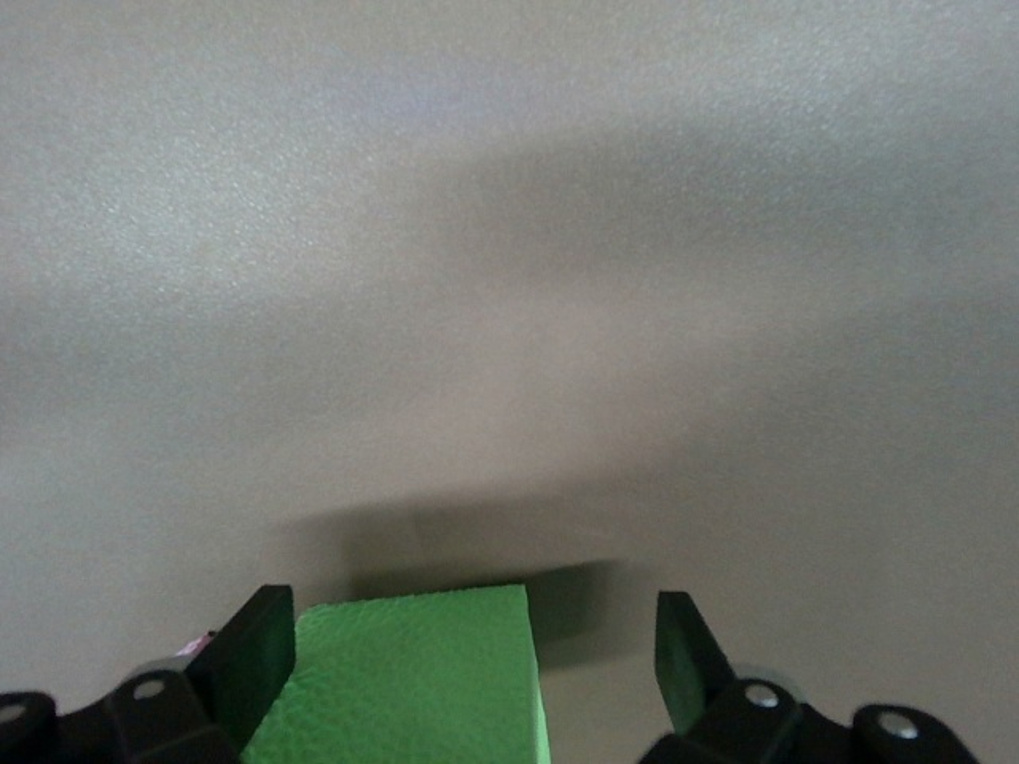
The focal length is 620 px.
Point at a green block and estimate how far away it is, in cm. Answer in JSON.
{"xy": [422, 677], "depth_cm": 13.2}
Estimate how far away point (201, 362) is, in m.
0.148
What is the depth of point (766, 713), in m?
0.099
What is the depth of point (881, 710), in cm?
9.9
